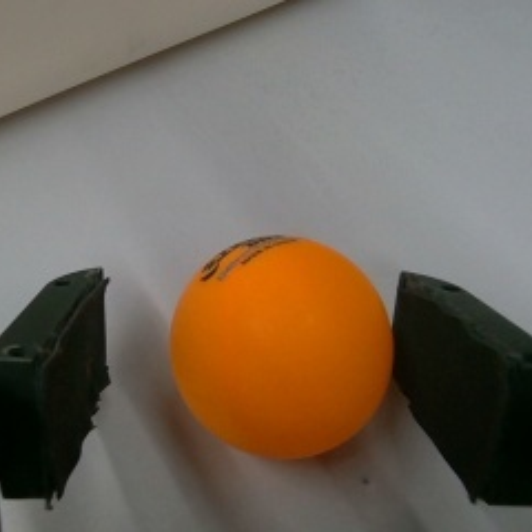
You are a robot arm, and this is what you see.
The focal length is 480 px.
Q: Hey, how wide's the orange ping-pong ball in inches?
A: 1.5 inches
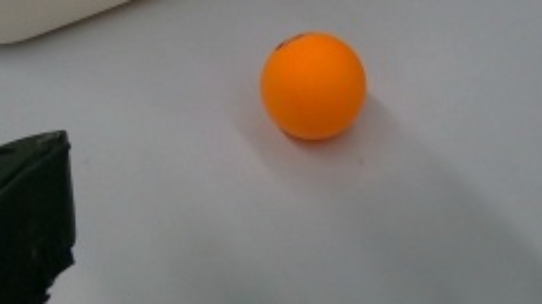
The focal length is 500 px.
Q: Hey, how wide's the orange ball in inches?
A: 1.5 inches
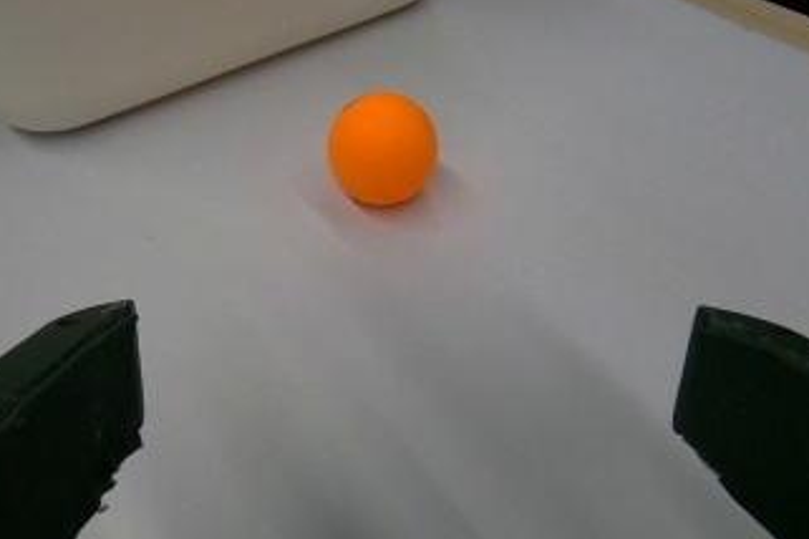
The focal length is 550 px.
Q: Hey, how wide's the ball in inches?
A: 1.5 inches
